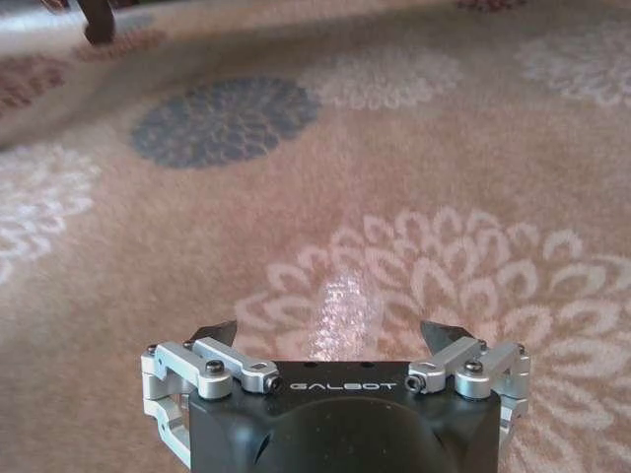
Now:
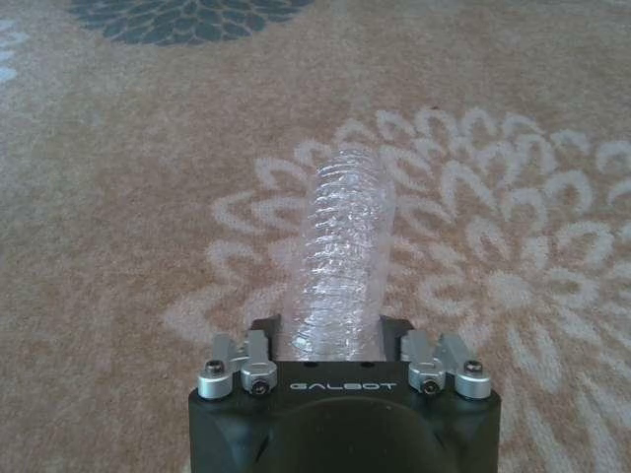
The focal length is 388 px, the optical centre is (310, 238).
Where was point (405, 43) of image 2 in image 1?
[391, 151]
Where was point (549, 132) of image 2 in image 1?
[506, 226]
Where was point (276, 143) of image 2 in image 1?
[284, 250]
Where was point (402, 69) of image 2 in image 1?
[387, 176]
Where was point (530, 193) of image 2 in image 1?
[486, 283]
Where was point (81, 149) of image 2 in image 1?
[139, 263]
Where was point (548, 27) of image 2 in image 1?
[514, 125]
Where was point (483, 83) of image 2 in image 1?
[454, 184]
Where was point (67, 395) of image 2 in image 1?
[133, 459]
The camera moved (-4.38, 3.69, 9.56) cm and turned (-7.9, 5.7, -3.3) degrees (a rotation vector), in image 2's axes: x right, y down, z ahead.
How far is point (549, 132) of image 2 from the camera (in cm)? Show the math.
In image 1: (506, 226)
Lens distortion: small
Corrected for the turn = (506, 226) rotated by (7.9, -5.7, 3.3) degrees = (463, 184)
Disparity in x = 463 - 549 = -86 px
Pixels from centre = 463 - 310 = 153 px
Depth = (focal length * move right - pixels from centre * move ahead) / disparity = (388 * (-4.38) - 153 * 9.56) / (-86) = (-1699.44 - 1462.68) / (-86) = -3162.12 / (-86) = 36.8 cm
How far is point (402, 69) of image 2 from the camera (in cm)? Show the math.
In image 1: (387, 176)
Lens distortion: small
Corrected for the turn = (387, 176) rotated by (7.9, -5.7, 3.3) degrees = (354, 125)
Disparity in y = 125 - 69 = 56 px
Pixels from centre = 125 - 238 = -113 px
Depth = (focal length * move down - pixels from centre * move ahead) / disparity = (388 * 3.69 - (-113) * 9.56) / 56 = (1431.72 - (-1080.28)) / 56 = 2512 / 56 = 44.9 cm
